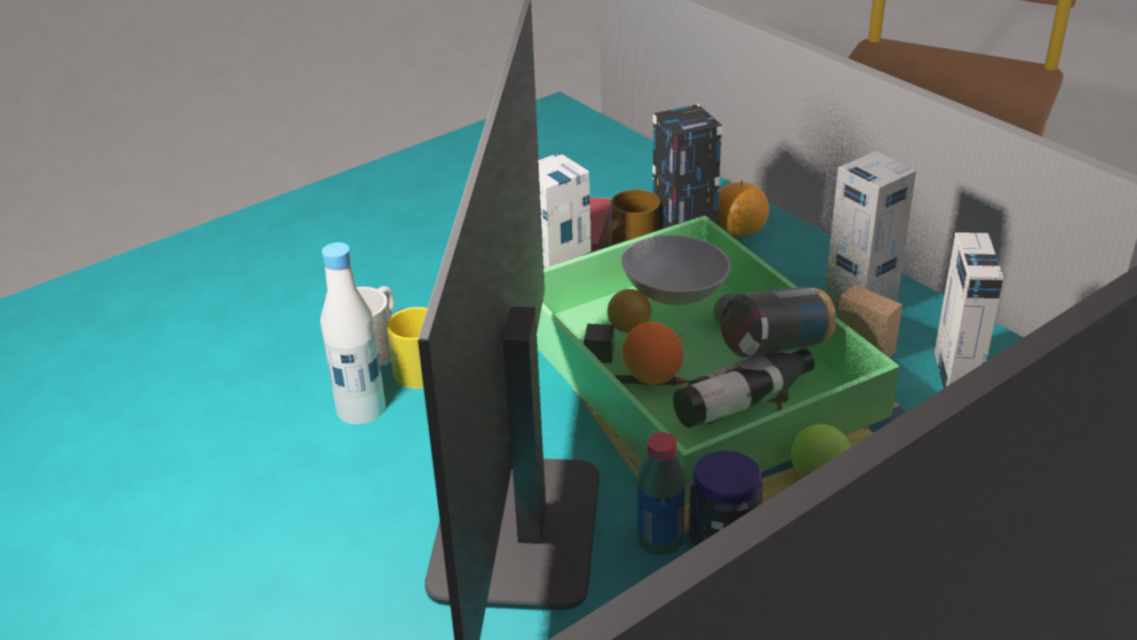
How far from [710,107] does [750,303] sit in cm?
73.6

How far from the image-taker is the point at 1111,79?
366.9 centimetres

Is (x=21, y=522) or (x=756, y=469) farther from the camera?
(x=21, y=522)

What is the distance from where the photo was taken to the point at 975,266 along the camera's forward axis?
1.450m

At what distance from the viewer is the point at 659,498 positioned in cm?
129.6

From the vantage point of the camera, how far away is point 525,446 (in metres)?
1.269

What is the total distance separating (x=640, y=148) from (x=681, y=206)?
1.154ft

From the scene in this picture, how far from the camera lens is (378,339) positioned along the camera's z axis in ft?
5.261

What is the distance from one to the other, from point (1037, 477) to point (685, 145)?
0.888 metres

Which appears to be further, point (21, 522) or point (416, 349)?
point (416, 349)

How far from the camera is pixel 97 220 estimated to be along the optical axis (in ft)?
10.437

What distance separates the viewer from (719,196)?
5.980ft

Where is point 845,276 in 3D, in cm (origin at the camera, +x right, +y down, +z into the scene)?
(36.2, -5.7, 165.3)

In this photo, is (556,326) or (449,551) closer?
(449,551)

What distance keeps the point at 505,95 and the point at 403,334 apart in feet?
1.681

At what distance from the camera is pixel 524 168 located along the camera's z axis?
1327mm

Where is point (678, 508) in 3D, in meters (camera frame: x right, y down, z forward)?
(0.114, 0.196, 1.313)
